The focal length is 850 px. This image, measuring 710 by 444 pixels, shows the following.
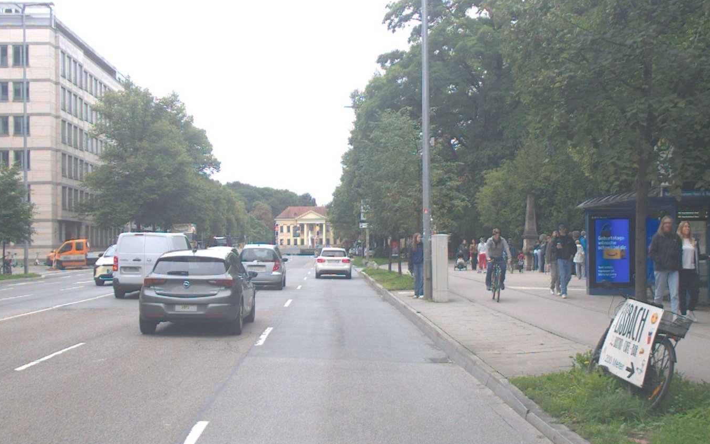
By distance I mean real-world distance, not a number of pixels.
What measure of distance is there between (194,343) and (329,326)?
3694 millimetres

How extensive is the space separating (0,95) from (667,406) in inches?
3173

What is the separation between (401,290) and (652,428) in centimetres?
1912

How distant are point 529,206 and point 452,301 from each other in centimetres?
2902

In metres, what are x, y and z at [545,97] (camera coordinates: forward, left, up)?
(7.97, -1.77, 1.11)

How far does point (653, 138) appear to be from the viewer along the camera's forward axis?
24.9 ft

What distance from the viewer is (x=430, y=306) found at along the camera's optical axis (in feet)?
63.7

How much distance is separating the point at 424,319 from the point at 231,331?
441 centimetres

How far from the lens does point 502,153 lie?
6147cm

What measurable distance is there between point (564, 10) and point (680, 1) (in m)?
0.96

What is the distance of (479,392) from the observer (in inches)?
369

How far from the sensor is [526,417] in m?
7.94

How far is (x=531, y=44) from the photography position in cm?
829

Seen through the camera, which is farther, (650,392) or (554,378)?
(554,378)

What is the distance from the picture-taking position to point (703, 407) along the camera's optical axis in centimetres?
727

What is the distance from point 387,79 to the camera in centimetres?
6644

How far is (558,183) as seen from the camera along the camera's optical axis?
157ft

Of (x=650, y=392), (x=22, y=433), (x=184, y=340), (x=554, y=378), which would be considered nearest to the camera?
(x=22, y=433)

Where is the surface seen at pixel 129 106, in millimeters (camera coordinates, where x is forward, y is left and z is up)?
(79634, 21034, 10272)

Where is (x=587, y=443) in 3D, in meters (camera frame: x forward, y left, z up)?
(6.48, -1.78, -1.62)

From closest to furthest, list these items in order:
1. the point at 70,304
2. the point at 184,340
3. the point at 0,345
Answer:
the point at 0,345
the point at 184,340
the point at 70,304

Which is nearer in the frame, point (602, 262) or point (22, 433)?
point (22, 433)
